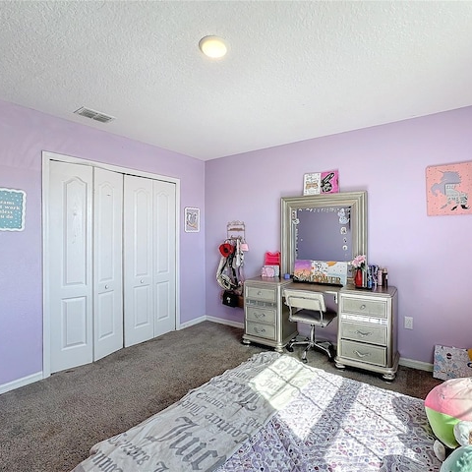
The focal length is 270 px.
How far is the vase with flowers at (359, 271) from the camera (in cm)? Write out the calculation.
Opposite edges: (358, 254), (361, 288)
Actual size ≈ 34.9 cm
Size in the image = √((361 − 358)² + (288 − 254)²) = 34 px
Depth = focal length × actual size ÷ size in the image = 270 × 34.9 ÷ 34 = 277.1 cm
